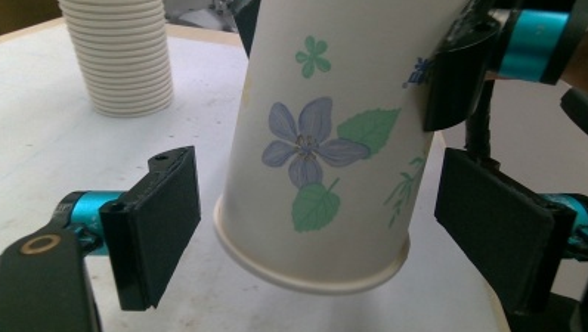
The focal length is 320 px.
Depth to the surface at <161, 145>, please.
248 millimeters from the camera.
Straight-line distance, the surface at <501, 263> to the surface at <306, 50>?
That's roughly 68 millimeters.
Please tell me the depth of the surface at <501, 263> as seen from the camera.
Roughly 75 millimeters from the viewpoint.
